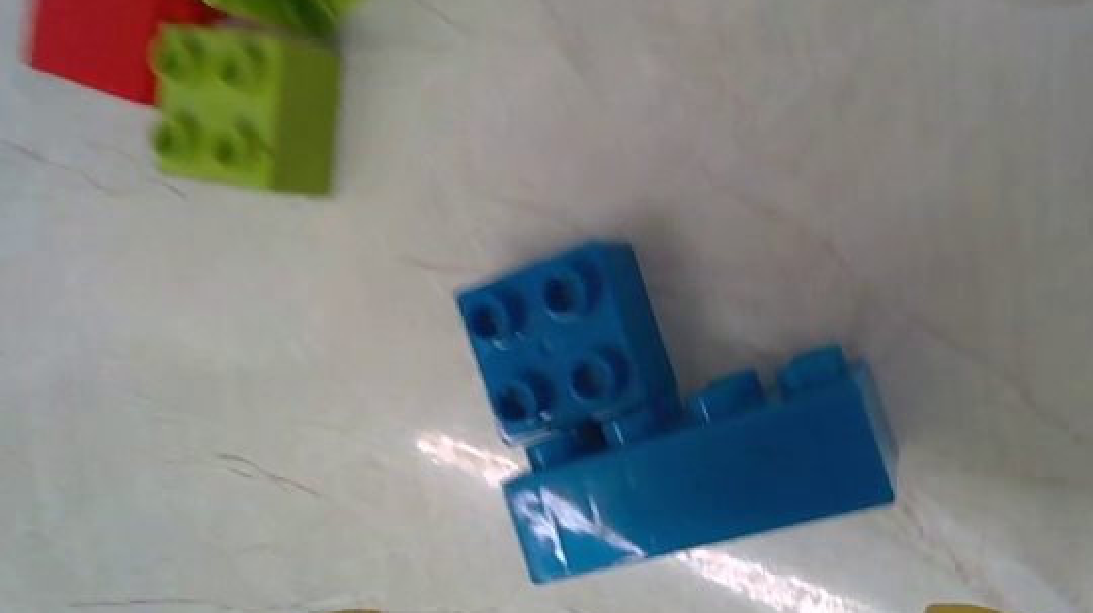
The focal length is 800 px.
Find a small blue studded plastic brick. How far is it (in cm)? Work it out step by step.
Location: (563, 336)
Edge pixels: (482, 379), (655, 322)
Apparent span = √((655 − 482)² + (379 − 322)²) = 182 px
True span ≈ 3.5 cm
Distance = focal length × true span / apparent span = 800 × 3.5 / 182 = 15.4 cm
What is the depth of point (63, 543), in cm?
22.3
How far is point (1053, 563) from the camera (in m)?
0.141
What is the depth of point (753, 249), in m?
0.152
